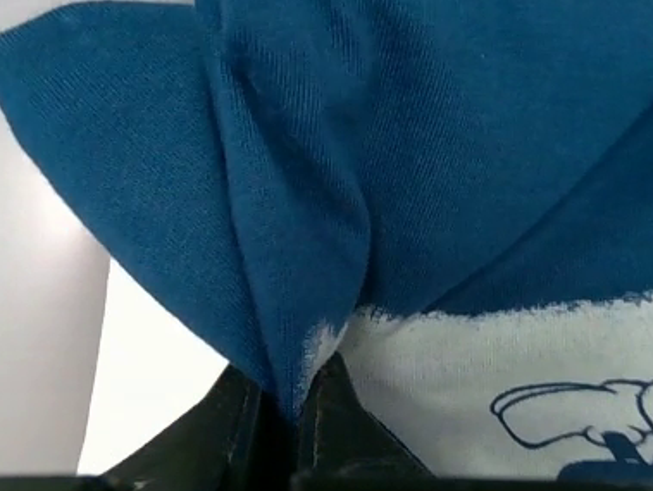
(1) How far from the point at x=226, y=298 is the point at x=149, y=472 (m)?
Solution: 0.042
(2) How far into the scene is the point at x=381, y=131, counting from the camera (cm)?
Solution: 14.1
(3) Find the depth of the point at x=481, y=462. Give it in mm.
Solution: 148
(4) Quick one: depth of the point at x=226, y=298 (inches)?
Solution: 4.6
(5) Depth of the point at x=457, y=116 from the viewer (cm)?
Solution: 14.2
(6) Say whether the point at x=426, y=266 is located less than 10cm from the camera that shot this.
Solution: no
